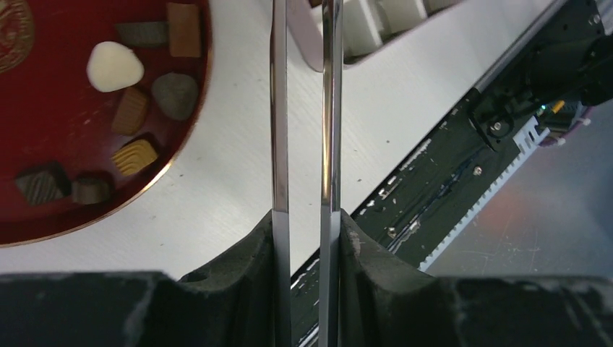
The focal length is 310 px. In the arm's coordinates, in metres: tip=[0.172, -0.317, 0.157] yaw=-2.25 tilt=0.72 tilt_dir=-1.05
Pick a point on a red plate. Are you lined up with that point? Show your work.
Red plate: pixel (56, 112)
Spot straight below the gripper: (260, 161)
Error right in the image ≈ -0.149 m
Error up in the image ≈ 0.047 m
Image right, in the arm's axes = (cos(yaw), sin(yaw)) = (cos(-2.25), sin(-2.25)) = (-0.628, -0.778)
Image up, in the arm's axes = (-sin(yaw), cos(yaw)) = (0.778, -0.628)
Move = error right × image right + error up × image up = -0.149 × (-0.628, -0.778) + 0.047 × (0.778, -0.628) = (0.130, 0.086) m
New position = tip + move = (0.172, -0.317) + (0.130, 0.086) = (0.302, -0.231) m
Distance to move = √(0.130² + 0.086²) = 0.156 m
Lined up (within 0.02 m)? 0.156 ≥ 0.02, so no
